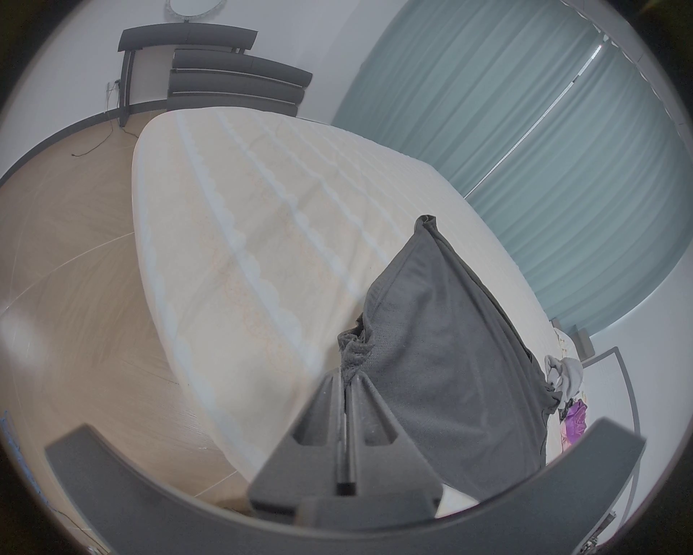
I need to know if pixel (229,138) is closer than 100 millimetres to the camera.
nope

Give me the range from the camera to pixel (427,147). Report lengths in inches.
52.1

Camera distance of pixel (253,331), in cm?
12.2

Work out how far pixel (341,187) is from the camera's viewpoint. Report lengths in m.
0.284

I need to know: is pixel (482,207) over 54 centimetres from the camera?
yep

